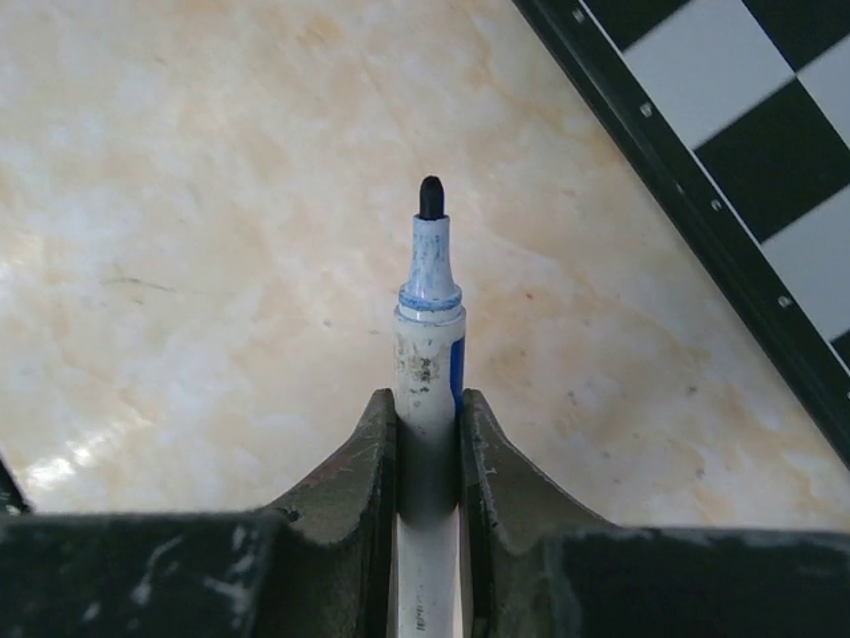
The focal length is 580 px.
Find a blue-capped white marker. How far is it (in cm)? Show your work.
Location: (428, 311)
Opposite edges: (396, 407), (458, 407)
Apparent span = 458 − 396 = 62 px
Physical span ≈ 1.3 cm
Distance from the camera = focal length × physical span / apparent span = 580 × 1.3 / 62 = 12.2 cm
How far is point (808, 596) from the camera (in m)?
0.03
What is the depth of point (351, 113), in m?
0.21
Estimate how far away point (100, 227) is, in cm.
22.6
